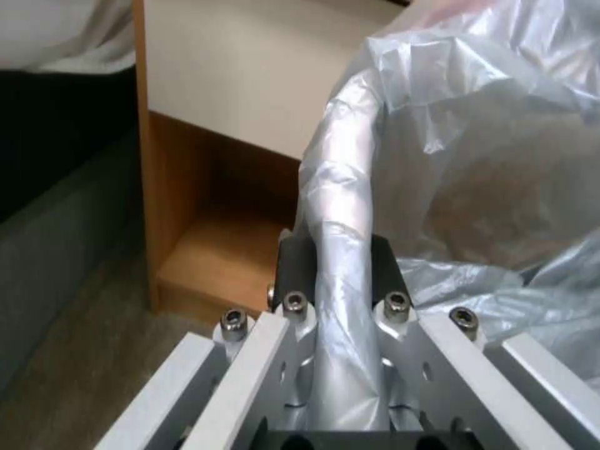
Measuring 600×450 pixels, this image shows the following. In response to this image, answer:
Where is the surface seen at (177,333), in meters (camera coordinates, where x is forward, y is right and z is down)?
(0.501, -0.204, 0.137)

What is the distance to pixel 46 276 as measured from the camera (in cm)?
43.1

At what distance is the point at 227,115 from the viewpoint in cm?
36.0

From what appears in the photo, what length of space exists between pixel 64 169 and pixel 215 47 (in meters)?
0.239

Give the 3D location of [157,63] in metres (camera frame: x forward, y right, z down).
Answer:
(0.347, -0.165, -0.138)

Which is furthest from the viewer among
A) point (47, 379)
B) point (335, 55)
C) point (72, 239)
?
point (72, 239)

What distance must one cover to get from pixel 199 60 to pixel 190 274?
0.269 m

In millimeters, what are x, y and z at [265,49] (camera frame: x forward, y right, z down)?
(325, -38, -140)

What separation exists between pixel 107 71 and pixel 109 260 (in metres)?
0.291

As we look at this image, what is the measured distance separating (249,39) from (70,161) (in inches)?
10.79

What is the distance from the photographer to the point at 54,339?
44.9cm

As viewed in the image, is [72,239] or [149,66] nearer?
[149,66]

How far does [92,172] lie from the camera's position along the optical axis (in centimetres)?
48.3

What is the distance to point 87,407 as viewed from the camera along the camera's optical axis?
40.2cm

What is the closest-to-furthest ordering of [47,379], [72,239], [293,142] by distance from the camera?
1. [293,142]
2. [47,379]
3. [72,239]

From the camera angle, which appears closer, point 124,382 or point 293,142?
point 293,142

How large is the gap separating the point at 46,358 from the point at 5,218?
186mm

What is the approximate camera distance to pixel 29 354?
42.3 centimetres

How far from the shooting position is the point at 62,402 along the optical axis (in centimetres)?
39.8

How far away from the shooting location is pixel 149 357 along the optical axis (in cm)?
46.6

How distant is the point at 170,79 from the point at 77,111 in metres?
0.128

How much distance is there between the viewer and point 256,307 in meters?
0.493

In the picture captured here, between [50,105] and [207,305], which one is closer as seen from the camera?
[50,105]
